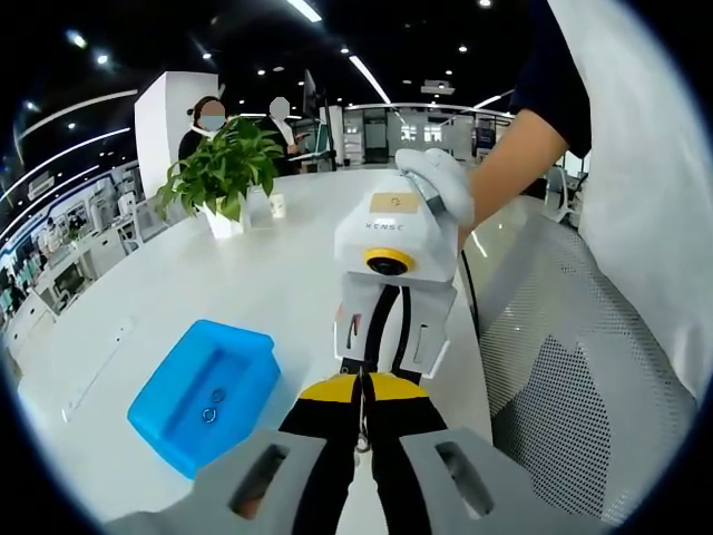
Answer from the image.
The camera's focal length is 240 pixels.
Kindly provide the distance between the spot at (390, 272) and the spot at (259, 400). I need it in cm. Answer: Around 18.4 centimeters.
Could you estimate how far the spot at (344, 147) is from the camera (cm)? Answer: Maybe 526.1 centimeters.
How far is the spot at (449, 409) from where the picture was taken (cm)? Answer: 18.6 centimeters from the camera.
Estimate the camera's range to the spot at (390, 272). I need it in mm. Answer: Around 132 millimeters.
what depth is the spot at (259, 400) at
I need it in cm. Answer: 19.1 centimeters or so.
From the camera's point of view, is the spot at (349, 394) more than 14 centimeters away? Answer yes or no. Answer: No
